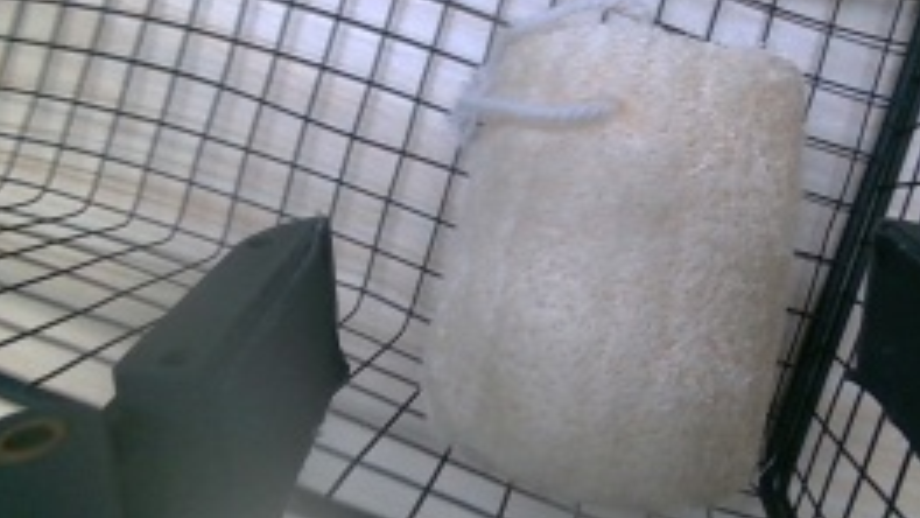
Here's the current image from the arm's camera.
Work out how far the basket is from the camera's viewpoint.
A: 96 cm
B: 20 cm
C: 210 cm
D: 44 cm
B
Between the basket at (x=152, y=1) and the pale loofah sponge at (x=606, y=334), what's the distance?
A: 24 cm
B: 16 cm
B
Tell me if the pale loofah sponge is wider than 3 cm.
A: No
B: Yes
B
